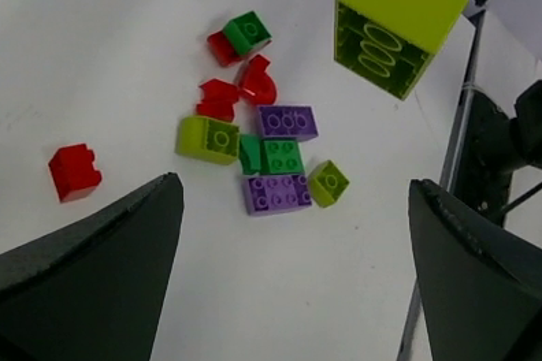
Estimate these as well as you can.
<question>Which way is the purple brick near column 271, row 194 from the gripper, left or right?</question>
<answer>Left</answer>
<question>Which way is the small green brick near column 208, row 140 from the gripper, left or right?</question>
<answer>Left</answer>
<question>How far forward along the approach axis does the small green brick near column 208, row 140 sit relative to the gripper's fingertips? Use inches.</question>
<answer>7.6 in</answer>
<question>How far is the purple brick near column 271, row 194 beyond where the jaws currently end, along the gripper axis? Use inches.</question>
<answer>6.5 in</answer>
